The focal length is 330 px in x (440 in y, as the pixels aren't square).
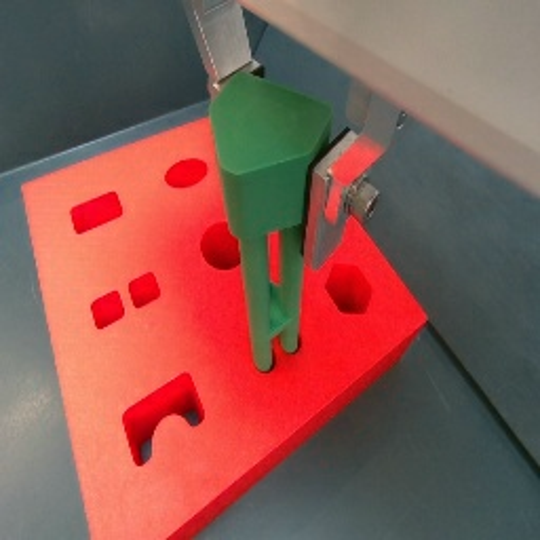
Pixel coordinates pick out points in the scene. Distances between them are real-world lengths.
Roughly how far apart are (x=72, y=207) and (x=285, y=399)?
0.195 meters

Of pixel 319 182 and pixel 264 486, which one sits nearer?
pixel 319 182

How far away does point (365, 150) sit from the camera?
109 mm

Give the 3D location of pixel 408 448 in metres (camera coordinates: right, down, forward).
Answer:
(0.107, 0.099, 0.243)

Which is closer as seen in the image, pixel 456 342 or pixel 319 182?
pixel 319 182

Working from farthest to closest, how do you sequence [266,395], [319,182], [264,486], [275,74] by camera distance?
[275,74] → [264,486] → [266,395] → [319,182]

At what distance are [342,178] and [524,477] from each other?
0.253m

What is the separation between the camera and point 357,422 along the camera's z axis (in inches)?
9.75

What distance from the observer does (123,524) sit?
16.2 cm

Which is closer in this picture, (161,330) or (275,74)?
(161,330)

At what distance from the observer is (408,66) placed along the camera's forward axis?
0.066 m

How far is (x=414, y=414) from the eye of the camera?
25.5 centimetres

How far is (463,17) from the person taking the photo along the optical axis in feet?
0.194

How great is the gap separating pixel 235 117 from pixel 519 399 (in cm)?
26.6

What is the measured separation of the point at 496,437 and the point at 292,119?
0.256 meters

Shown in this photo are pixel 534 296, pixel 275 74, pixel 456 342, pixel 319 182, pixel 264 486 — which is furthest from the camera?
pixel 275 74

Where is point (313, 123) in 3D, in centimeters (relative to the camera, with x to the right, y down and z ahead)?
(1.8, -4.0, 11.8)

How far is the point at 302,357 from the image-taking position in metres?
0.213

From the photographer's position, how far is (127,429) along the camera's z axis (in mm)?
189

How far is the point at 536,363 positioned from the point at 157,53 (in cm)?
41.5

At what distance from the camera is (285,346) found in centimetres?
21.1

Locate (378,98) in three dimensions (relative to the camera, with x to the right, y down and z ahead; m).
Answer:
(0.035, -0.039, 0.099)

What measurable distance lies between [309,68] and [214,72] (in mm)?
278
